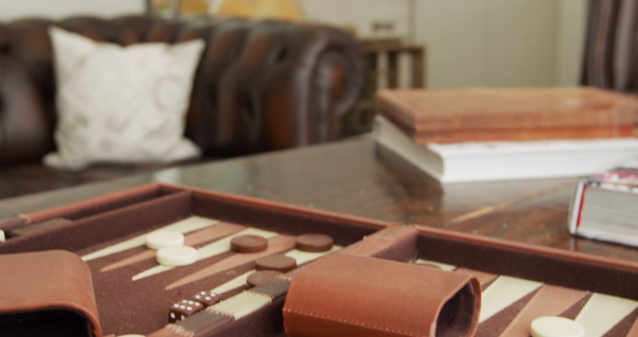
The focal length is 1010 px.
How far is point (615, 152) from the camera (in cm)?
97.5
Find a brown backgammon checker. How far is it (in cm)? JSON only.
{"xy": [276, 263], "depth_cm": 68.7}
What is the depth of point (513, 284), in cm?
66.9
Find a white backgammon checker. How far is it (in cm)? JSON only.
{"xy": [176, 256], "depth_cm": 71.1}
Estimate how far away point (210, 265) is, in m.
0.71
